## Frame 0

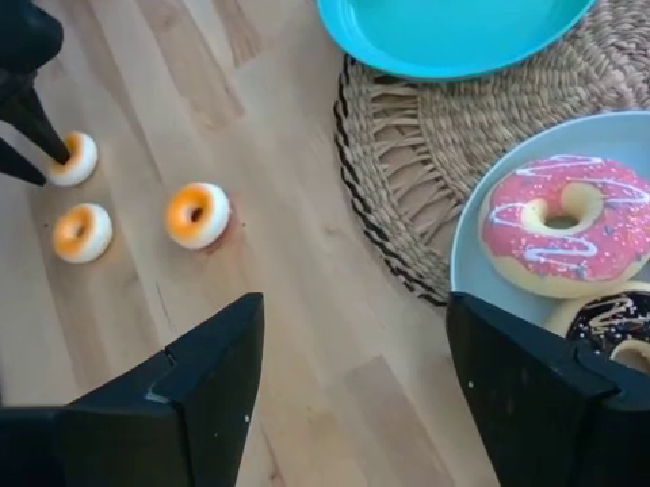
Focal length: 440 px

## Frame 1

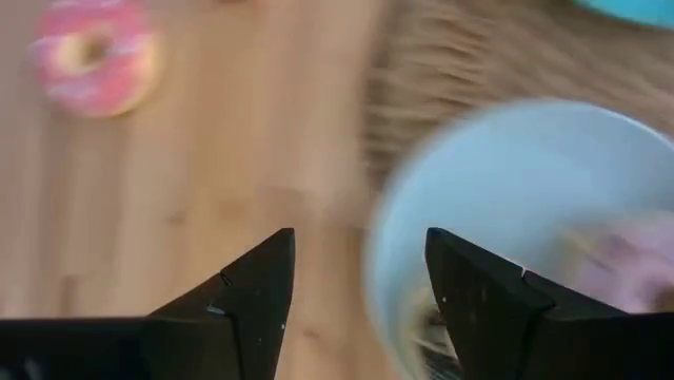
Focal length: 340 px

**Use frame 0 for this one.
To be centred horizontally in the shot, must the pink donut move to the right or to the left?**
left

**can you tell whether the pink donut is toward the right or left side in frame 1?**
left

